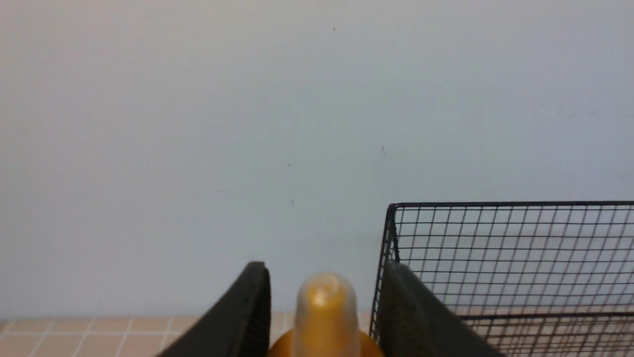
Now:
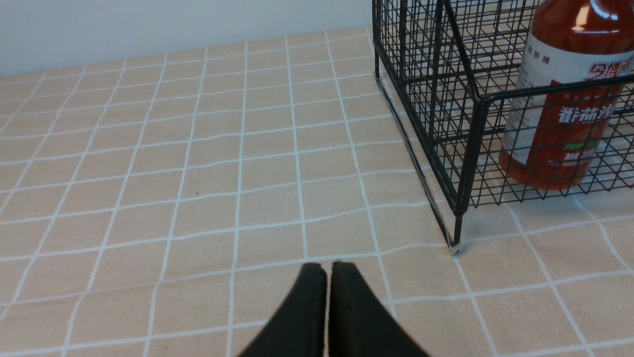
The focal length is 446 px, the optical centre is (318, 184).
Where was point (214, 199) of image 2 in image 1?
out of view
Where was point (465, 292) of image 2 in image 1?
out of view
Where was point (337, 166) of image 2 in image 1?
out of view
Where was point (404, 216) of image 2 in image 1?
out of view
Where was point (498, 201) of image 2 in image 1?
out of view
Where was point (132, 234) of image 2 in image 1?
out of view
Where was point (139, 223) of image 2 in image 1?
out of view
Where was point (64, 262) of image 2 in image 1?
out of view
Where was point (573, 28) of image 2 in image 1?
out of view
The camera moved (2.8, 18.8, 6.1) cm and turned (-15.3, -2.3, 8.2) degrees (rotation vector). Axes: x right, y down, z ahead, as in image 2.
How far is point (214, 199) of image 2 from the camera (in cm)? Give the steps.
In image 1: out of view, so can't triangulate
Depth: about 36.1 cm
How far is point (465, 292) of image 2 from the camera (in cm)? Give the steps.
In image 1: out of view, so can't triangulate
Depth: about 27.8 cm
